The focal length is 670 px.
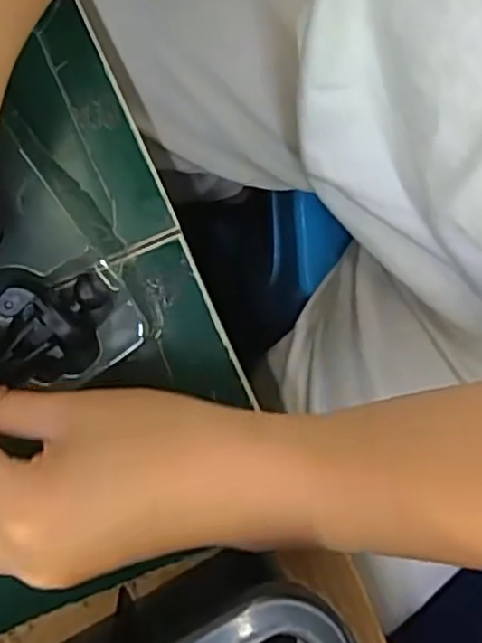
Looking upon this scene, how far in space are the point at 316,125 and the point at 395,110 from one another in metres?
0.045

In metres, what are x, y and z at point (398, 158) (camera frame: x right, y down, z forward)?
(0.089, -0.096, 0.386)

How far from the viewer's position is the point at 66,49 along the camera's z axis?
31.2 cm

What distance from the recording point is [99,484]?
0.819 ft

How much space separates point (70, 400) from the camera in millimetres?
273

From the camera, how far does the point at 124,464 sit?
0.254 meters

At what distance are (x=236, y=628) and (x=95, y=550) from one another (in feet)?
0.175

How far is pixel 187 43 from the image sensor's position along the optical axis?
439 mm

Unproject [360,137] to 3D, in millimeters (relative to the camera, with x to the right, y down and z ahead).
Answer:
(68, -108, 381)

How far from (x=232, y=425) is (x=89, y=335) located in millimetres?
75

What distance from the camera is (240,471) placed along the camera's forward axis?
271 millimetres

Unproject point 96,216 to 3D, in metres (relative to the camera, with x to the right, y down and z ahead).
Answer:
(-0.073, -0.054, 0.326)

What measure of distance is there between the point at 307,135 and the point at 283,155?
12.9 cm

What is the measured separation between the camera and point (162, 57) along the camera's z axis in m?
0.438

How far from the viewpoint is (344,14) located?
0.321 m

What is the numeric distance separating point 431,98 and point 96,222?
0.167 meters

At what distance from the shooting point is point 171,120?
46.9cm
